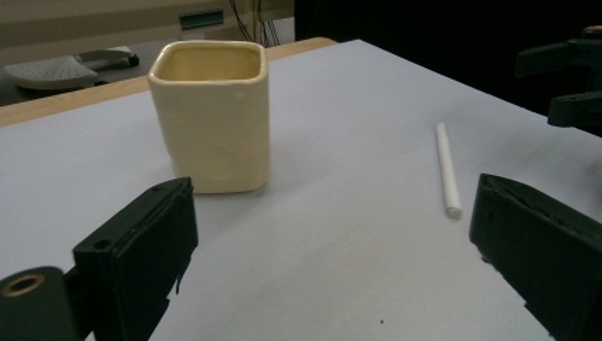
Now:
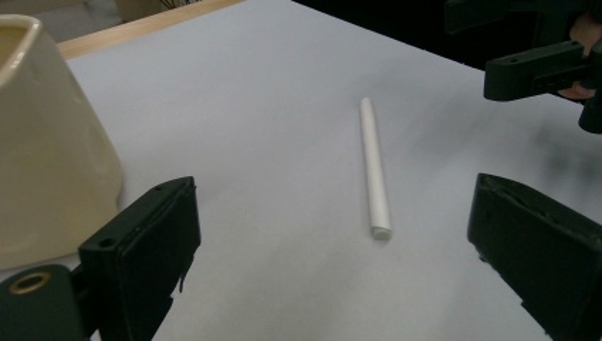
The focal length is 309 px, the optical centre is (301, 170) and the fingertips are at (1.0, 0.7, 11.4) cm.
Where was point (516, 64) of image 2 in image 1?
[575, 101]
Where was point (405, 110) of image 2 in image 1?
[473, 137]
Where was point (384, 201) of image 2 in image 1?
[456, 191]
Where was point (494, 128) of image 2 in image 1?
[550, 160]
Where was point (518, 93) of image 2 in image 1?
[576, 121]
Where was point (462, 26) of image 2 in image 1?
[529, 71]
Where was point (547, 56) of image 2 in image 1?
[598, 97]
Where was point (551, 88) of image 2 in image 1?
[598, 122]
